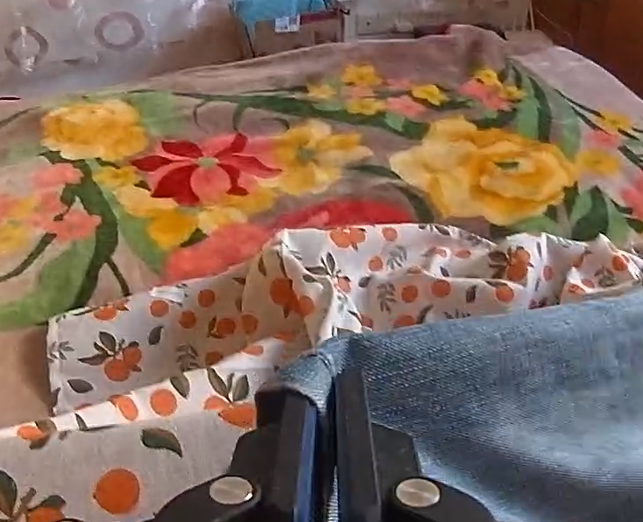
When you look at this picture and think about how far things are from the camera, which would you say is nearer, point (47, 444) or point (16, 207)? Point (47, 444)
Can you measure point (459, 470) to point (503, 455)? Around 0.6 in
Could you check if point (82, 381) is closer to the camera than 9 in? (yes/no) No
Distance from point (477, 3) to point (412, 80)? Around 39.1 in
